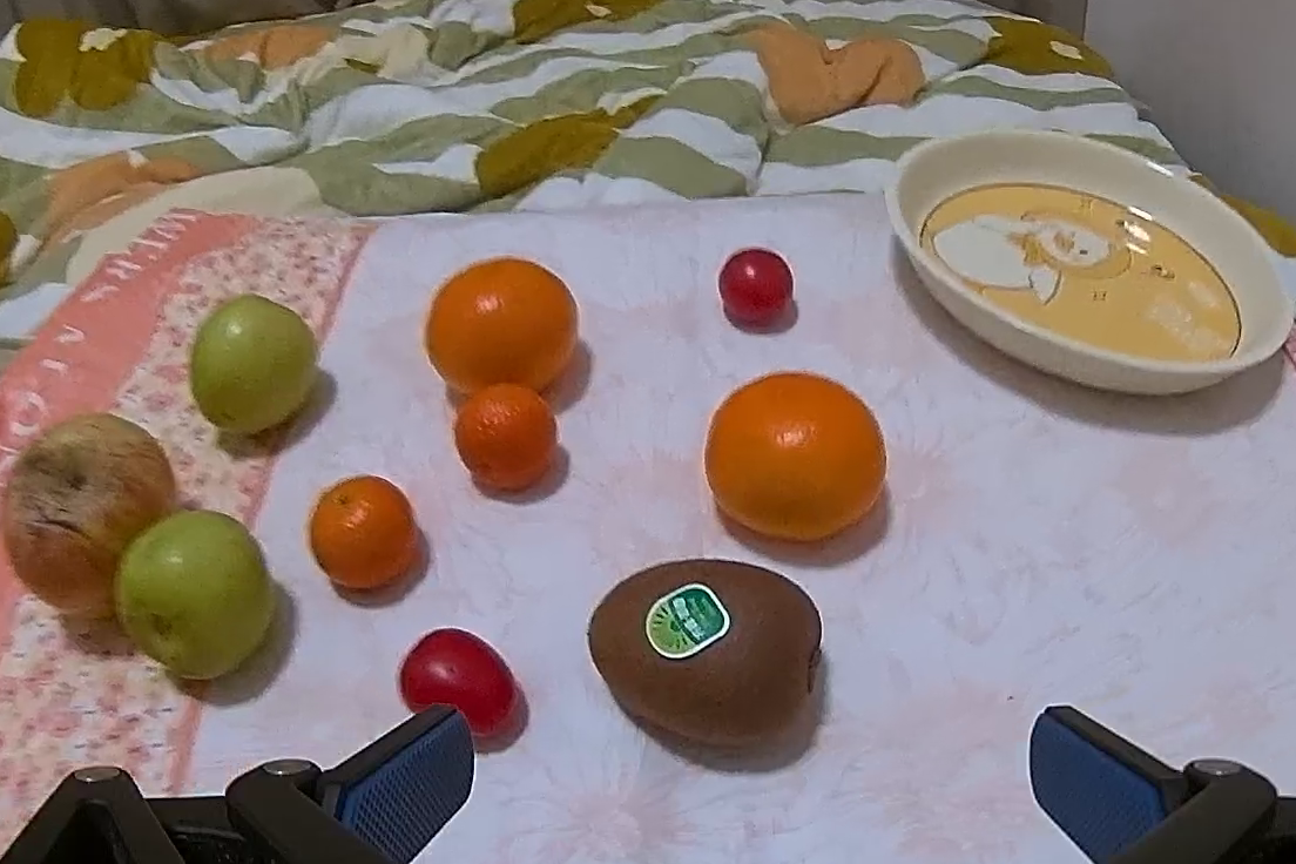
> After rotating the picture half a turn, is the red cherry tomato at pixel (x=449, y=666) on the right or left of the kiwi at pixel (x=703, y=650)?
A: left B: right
B: right
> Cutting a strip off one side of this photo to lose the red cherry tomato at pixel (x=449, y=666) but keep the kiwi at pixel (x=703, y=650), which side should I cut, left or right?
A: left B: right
A: left
